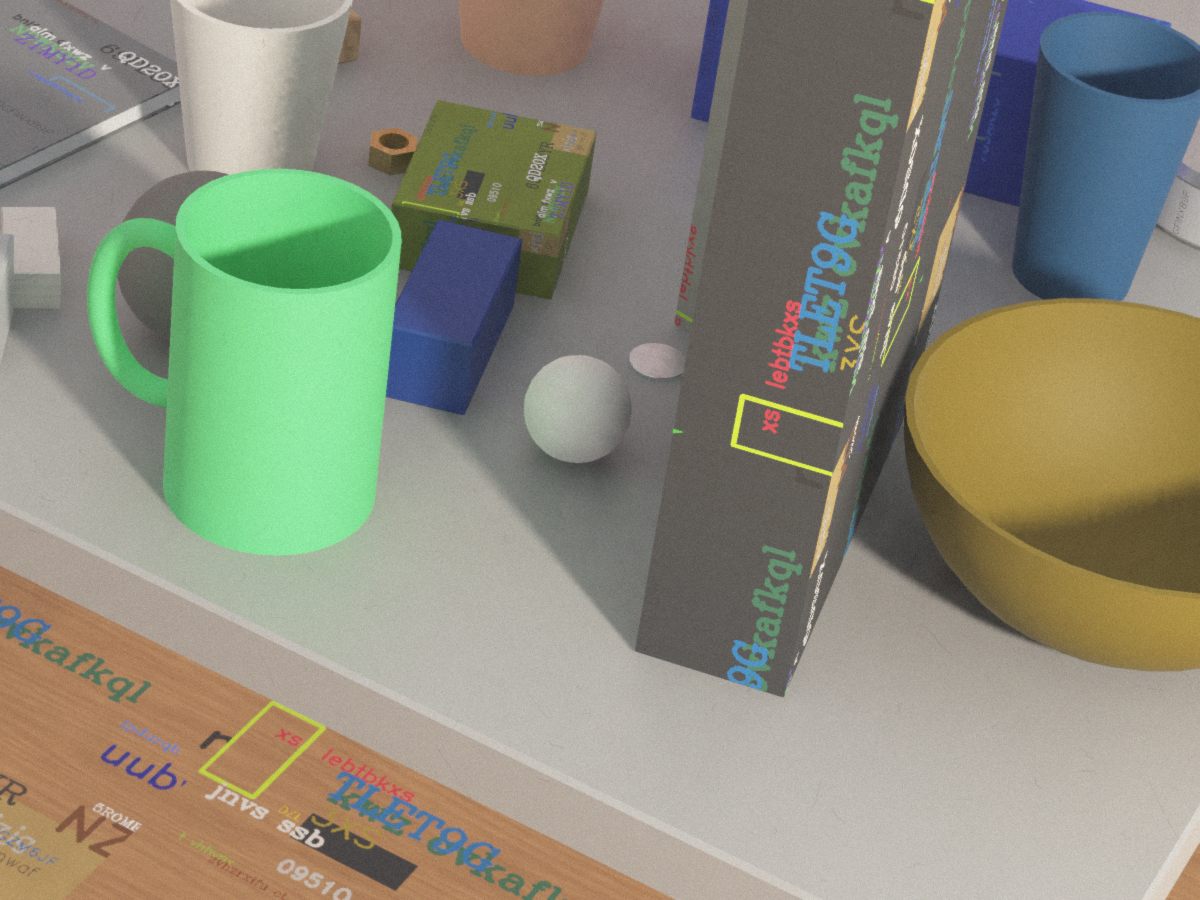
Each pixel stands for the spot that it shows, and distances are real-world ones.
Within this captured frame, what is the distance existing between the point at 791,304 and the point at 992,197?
38.6cm

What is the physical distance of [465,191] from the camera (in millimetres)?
1216

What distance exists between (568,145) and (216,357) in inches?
10.71

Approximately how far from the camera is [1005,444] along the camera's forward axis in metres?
1.139

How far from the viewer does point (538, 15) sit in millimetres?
1332

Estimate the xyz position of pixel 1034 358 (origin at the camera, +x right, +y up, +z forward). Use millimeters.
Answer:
(162, 34, 1140)

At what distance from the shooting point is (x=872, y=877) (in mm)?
981

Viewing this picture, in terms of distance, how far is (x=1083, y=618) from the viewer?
1020 millimetres

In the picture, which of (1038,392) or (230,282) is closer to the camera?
(230,282)

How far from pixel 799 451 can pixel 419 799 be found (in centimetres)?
112.6

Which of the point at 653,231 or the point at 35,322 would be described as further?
the point at 653,231

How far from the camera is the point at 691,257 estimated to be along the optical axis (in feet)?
3.913

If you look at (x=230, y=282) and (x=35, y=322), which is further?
(x=35, y=322)

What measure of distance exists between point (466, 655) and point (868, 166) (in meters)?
0.235

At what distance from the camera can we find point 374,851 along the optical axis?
6.644 ft

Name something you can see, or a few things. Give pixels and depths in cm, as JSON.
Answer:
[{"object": "ball", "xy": [577, 409], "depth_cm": 110.8}, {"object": "block", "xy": [34, 256], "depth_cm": 116.8}]

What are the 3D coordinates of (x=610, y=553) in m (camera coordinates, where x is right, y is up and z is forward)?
(0.004, -0.037, 1.095)

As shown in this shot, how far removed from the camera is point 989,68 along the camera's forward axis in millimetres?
1104
